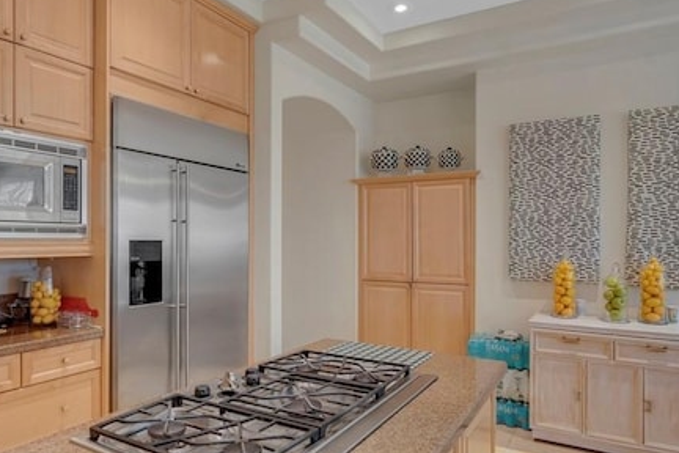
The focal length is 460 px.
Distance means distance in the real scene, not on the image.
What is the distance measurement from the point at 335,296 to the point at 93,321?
2702 millimetres

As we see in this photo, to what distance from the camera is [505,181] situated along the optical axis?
3.99 meters

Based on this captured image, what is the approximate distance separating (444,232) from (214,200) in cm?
212

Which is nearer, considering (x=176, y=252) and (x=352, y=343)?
(x=352, y=343)

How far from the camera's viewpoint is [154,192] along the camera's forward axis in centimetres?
265

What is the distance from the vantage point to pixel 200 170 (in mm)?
2947

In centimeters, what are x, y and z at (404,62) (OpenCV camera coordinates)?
(57, -143, 416)

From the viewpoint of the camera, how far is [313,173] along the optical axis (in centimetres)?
500

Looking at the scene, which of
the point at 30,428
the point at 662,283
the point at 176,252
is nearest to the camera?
the point at 30,428

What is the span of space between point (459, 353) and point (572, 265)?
1195mm

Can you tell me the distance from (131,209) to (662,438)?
11.7 ft

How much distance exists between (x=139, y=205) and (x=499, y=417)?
3.10m

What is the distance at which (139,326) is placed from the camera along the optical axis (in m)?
2.51

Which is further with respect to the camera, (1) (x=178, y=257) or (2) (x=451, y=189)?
(2) (x=451, y=189)

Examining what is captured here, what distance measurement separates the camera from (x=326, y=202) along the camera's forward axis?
4875 mm

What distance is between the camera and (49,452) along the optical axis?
100cm

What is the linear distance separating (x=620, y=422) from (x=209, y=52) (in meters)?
3.68

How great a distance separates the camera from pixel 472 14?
3.64 metres

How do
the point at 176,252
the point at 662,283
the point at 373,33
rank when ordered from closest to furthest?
1. the point at 176,252
2. the point at 662,283
3. the point at 373,33

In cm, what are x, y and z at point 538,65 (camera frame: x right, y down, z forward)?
(162, -130, 389)

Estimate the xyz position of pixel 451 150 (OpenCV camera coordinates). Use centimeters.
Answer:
(104, -70, 436)

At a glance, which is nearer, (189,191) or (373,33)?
(189,191)

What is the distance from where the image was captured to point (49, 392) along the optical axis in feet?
6.89
